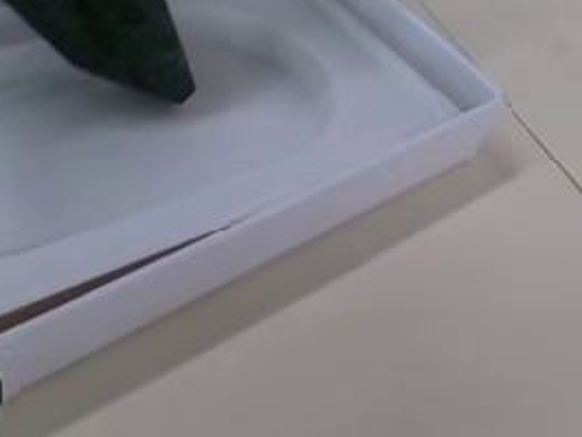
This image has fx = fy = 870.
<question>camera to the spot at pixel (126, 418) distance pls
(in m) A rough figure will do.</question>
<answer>Its depth is about 0.17 m.</answer>
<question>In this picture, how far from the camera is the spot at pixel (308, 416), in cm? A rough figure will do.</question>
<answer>Its depth is about 18 cm.</answer>
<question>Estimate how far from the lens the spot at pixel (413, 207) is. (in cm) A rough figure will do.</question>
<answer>Roughly 22 cm.</answer>
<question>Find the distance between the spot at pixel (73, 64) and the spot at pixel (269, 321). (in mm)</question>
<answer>Close to 79 mm.</answer>
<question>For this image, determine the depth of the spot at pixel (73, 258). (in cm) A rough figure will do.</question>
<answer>Maybe 18 cm.</answer>
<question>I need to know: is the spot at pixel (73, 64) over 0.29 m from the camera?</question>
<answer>No</answer>
